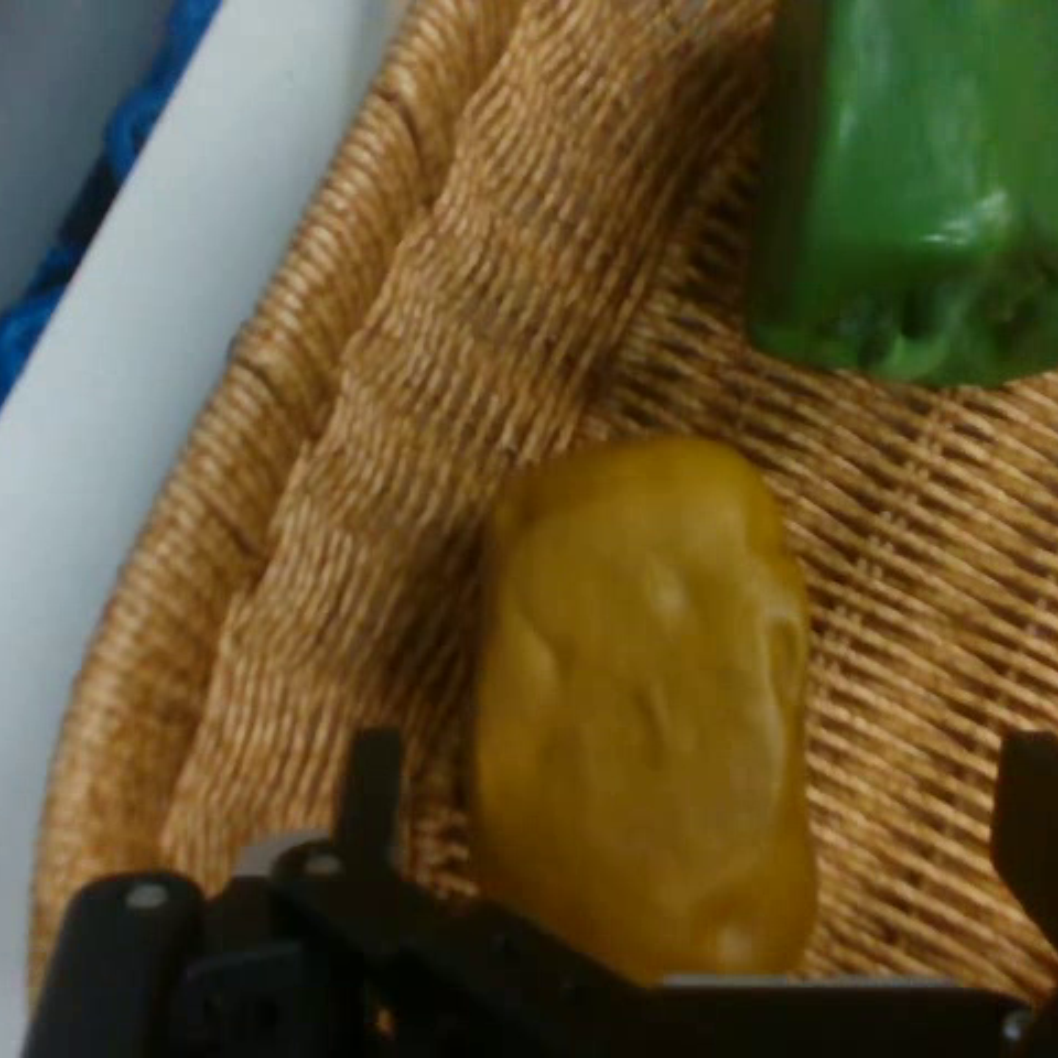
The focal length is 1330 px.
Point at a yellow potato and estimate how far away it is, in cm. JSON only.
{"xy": [646, 706], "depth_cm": 20.3}
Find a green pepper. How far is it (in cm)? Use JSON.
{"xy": [955, 179], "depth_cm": 20.3}
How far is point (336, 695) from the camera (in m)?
0.244
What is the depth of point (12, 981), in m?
0.265
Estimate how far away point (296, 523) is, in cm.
23.7
